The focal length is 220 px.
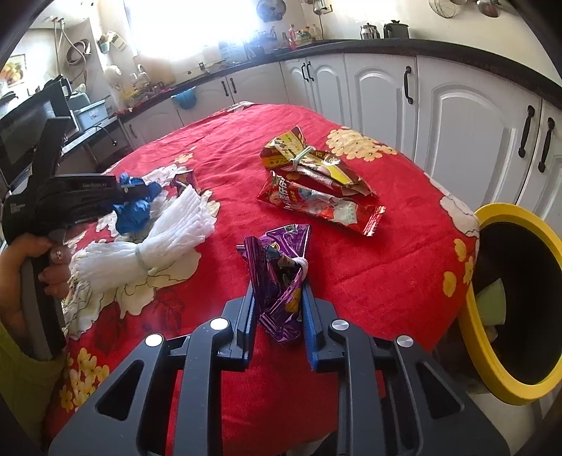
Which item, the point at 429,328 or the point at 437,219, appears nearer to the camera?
the point at 429,328

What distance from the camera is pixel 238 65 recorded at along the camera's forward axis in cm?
120.1

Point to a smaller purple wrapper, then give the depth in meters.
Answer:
[184,179], 0.227 meters

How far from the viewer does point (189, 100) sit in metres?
1.203

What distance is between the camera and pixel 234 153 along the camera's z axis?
0.292 metres

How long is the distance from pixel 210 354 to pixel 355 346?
0.166 ft

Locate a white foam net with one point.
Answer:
(151, 246)

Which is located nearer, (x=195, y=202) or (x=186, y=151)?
(x=195, y=202)

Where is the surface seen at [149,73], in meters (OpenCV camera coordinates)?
(-1.203, -1.449, 1.313)

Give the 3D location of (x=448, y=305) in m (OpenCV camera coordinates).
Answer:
(0.112, 0.049, 0.104)

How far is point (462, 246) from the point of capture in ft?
0.398

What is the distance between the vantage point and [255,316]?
3.62 inches

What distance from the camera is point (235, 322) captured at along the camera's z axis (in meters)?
0.082

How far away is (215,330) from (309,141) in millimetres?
254

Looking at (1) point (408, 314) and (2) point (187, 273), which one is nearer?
(1) point (408, 314)

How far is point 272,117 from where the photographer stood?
0.369 metres

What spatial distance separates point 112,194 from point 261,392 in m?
0.213

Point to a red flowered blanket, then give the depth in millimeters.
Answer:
(351,267), 133 millimeters

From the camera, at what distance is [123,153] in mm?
1171

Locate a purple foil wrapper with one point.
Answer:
[281, 277]

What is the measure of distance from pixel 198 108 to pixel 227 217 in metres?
1.510
